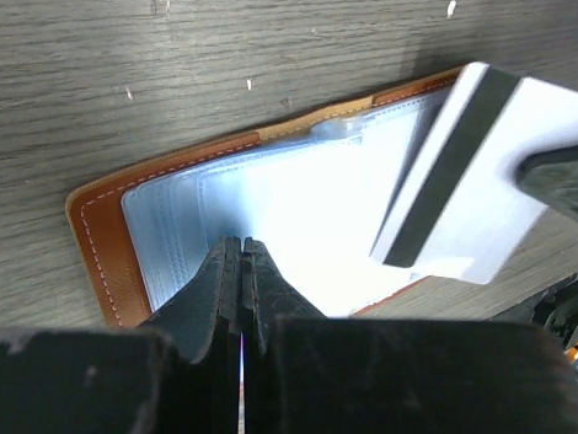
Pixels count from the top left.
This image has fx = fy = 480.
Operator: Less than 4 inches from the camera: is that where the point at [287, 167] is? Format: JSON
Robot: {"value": false}
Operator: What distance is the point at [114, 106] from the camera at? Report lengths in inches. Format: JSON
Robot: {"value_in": 4.5}
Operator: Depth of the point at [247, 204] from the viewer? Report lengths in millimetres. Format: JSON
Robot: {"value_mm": 148}
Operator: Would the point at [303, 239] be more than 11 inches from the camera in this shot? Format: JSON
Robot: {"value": false}
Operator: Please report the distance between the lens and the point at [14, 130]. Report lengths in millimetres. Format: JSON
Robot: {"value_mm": 104}
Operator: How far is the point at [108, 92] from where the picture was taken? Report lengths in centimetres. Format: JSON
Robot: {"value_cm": 11.3}
